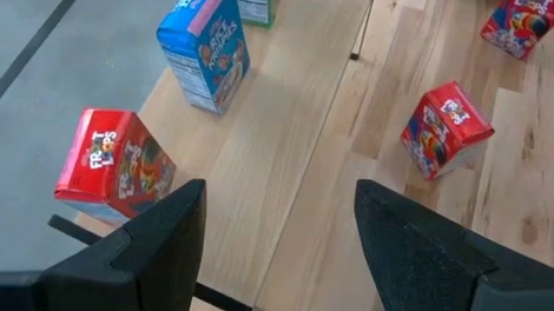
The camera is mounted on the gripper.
[request] Do you know how far the fingertips are from the blue box seen at (199, 32) (cm)? Return JSON.
[reply] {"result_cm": 23.4}
[request] After a 40 cm push forward along its pointing axis, is the end effector still shy of the red cereal box seen at (446, 130)? Return JSON.
[reply] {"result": false}
[request] How much left-right adjustment before the fingers are lined up with the red cereal box seen at (446, 130) (cm)? Return JSON. Positive means right.
[reply] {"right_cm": 20.4}
